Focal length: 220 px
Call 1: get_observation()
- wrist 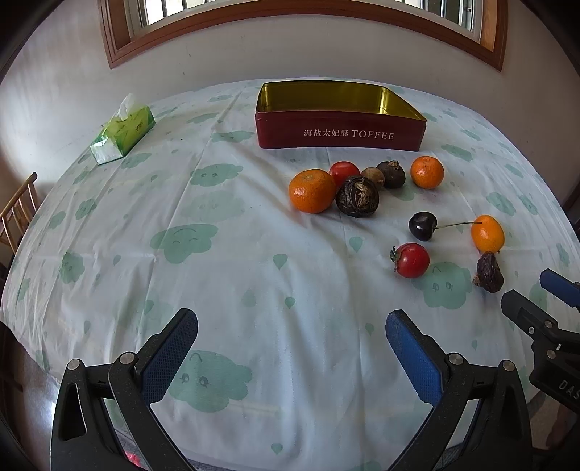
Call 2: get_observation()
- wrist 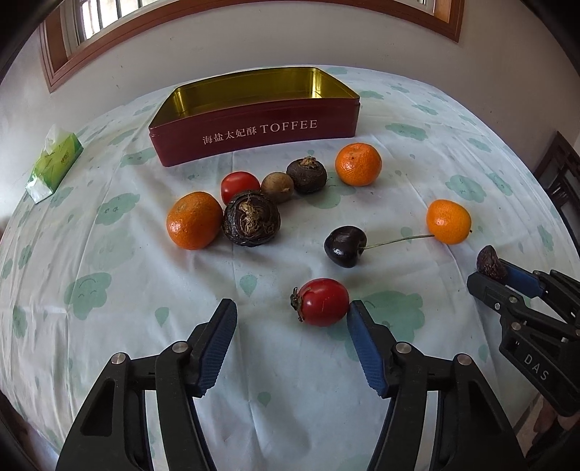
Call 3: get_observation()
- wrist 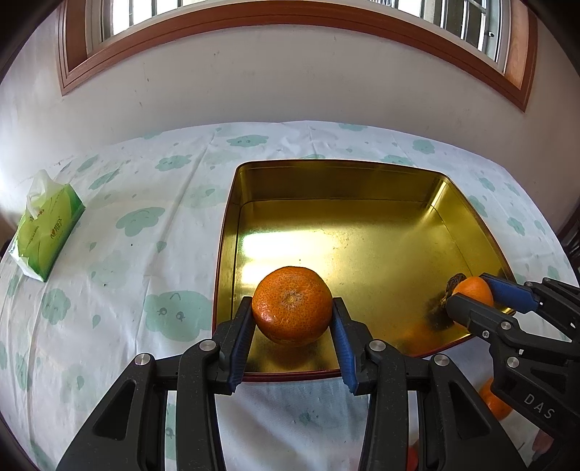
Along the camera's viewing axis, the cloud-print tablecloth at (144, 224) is 0.209 meters out.
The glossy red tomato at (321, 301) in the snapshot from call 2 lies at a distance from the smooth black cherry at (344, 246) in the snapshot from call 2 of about 0.040 meters.
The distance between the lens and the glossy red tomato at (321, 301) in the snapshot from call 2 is 0.111 meters.
